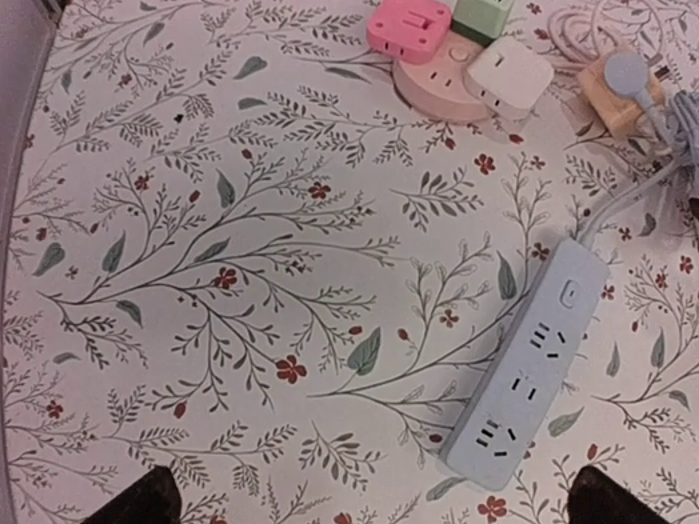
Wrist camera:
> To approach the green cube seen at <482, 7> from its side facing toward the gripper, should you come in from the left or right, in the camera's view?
left
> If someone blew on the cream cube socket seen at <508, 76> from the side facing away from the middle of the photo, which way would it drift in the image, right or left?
left
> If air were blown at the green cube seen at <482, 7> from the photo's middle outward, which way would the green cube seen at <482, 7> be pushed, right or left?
right
